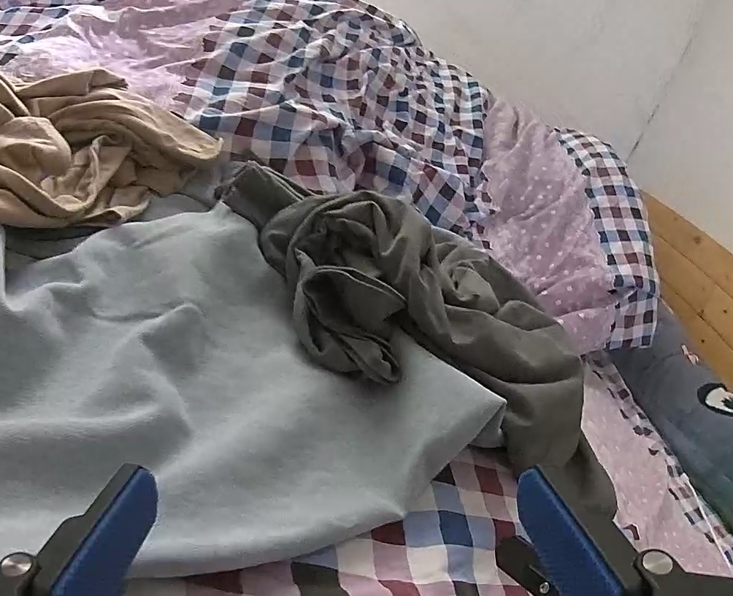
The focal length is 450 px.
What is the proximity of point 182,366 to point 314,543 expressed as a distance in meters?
0.123

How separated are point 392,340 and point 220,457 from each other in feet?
0.543

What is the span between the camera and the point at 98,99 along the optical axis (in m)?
0.357

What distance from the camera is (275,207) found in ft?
1.236

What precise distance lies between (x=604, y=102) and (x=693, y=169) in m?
0.368

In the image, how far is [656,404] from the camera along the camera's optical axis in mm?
723

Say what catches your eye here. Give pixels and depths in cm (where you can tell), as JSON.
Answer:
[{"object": "blue cartoon pillow", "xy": [728, 419]}, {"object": "light blue garment", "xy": [36, 391], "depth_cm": 17.1}, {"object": "crumpled grey-green garment", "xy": [414, 303], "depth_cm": 32.2}, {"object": "tan garment", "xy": [14, 155], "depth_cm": 22.8}]

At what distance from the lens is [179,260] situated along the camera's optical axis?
274mm

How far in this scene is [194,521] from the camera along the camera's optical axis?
0.159 m

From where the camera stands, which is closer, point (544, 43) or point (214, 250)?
point (214, 250)

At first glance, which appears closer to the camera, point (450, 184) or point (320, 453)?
point (320, 453)

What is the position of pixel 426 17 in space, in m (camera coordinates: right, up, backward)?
(0.176, 0.775, -1.062)

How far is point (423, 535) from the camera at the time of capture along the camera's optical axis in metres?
0.237

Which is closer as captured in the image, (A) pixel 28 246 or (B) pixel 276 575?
(B) pixel 276 575

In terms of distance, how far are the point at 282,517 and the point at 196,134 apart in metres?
0.424

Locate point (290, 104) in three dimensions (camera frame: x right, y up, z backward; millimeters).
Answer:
(-98, 263, -561)

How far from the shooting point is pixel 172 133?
0.430 meters

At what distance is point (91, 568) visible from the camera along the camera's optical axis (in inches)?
2.55
